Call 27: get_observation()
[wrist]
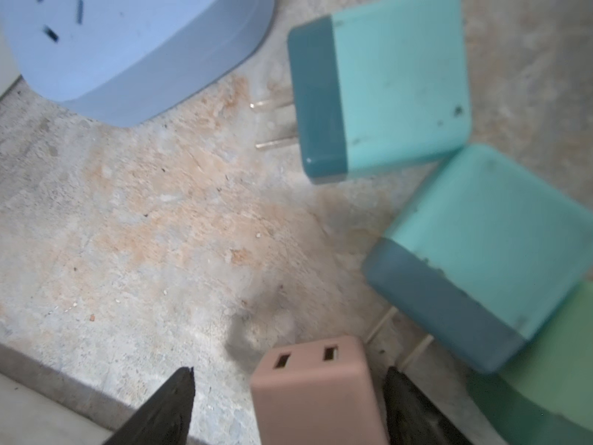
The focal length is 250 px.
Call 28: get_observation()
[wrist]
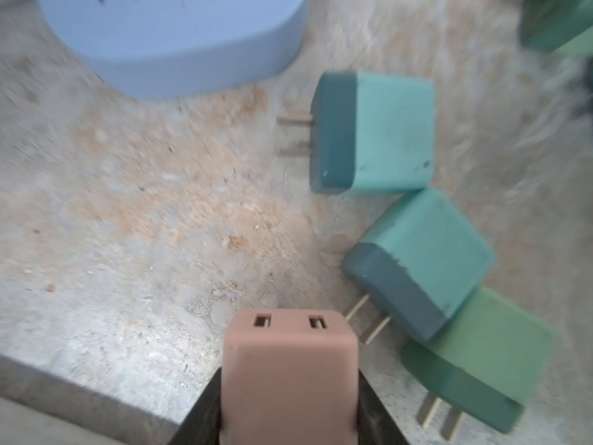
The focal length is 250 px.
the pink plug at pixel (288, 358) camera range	0.067 meters
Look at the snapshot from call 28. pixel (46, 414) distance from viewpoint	0.103 meters
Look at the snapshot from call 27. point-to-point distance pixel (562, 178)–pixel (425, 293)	0.062 meters
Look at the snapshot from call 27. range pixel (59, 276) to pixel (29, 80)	0.087 meters
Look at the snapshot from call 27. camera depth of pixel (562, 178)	0.086 meters
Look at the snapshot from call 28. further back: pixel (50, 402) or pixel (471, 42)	Pixel (471, 42)
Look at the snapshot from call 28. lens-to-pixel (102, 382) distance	0.108 meters
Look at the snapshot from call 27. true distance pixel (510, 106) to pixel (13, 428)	0.240 meters
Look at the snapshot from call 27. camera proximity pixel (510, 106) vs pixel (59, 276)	Pixel (510, 106)
